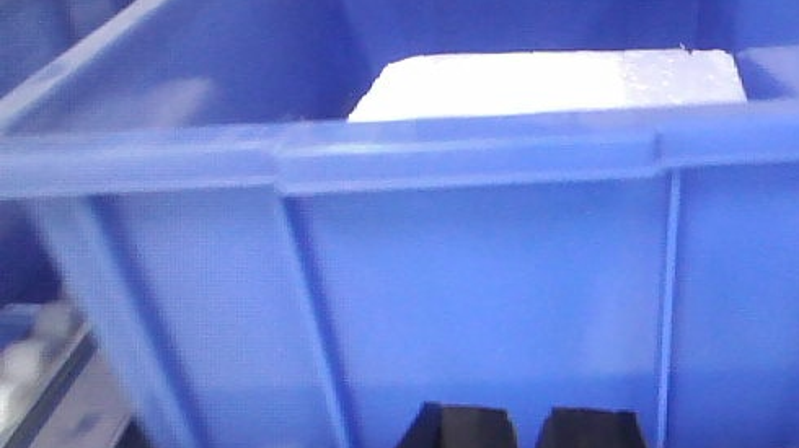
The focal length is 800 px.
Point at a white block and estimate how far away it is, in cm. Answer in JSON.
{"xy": [547, 82], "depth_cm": 53.9}
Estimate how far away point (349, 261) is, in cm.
29.4
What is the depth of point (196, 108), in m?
0.40
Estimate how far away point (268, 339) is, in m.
0.32
